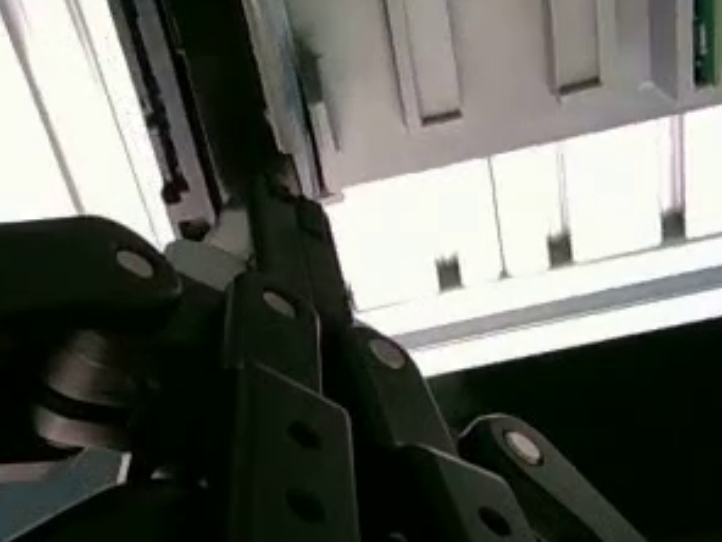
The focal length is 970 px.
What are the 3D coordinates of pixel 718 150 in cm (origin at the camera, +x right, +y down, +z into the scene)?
(11.9, -4.0, 35.0)

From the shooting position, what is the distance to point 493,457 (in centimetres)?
11.9

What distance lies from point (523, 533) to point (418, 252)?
0.858ft

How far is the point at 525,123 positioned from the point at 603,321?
0.094m

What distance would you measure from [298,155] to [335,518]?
0.097m

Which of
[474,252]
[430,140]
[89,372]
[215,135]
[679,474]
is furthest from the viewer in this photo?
[679,474]

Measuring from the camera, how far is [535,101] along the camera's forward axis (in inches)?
12.75

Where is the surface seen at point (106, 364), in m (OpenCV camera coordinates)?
(-0.029, 0.011, 0.105)

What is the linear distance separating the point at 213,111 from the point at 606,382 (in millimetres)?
1261

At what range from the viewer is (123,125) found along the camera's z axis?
0.319 m

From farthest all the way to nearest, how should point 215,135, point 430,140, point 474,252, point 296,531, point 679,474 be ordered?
point 679,474 → point 474,252 → point 430,140 → point 215,135 → point 296,531

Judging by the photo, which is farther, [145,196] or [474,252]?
[474,252]

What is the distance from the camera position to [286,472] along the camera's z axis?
8.6cm

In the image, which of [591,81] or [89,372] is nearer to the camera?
[89,372]

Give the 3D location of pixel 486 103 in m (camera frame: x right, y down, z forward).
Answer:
(0.039, -0.053, 0.322)

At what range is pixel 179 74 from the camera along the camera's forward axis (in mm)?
156

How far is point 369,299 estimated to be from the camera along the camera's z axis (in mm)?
365

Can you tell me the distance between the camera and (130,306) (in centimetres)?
10.4

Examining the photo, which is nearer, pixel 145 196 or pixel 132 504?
pixel 132 504

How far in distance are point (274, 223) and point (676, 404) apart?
1229mm

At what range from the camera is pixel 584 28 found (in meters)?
0.307

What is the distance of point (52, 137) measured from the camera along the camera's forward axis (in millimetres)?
319

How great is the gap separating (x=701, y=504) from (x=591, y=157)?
914 millimetres
